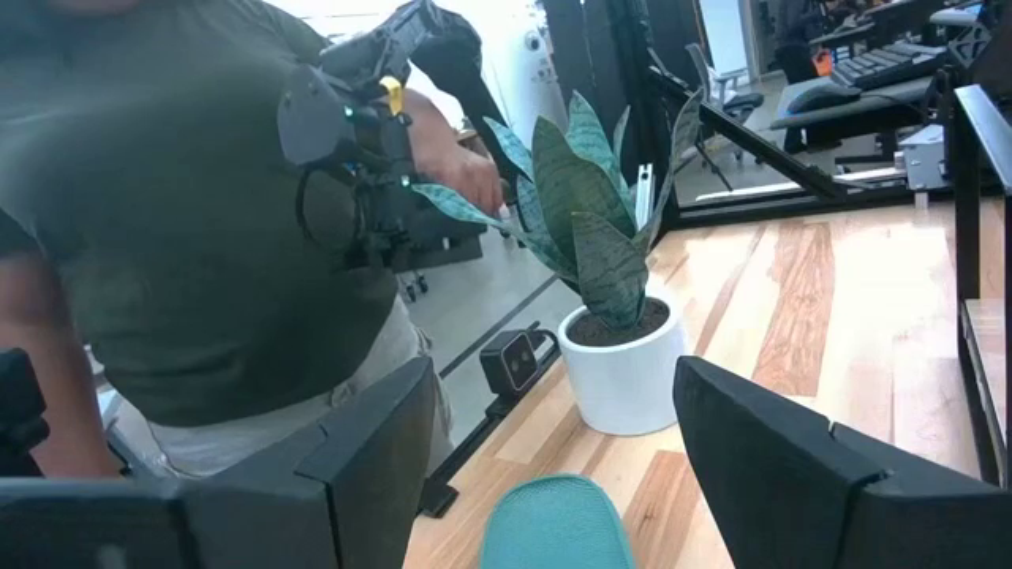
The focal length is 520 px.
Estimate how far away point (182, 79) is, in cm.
40.0
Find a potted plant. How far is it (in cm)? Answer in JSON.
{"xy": [585, 236], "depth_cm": 32.0}
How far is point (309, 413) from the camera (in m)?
0.506
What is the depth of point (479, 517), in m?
0.351
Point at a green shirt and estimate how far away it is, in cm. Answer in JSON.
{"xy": [226, 318], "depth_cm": 43.7}
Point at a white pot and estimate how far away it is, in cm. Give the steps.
Position in the image: (620, 373)
Opposite edges: (569, 378), (677, 358)
Apparent size = sqrt((677 - 569)^2 + (378 - 358)^2) = 110 px
Real size: about 7.9 cm
Depth = focal length * real size / apparent size = 520 * 7.9 / 110 = 37.3 cm
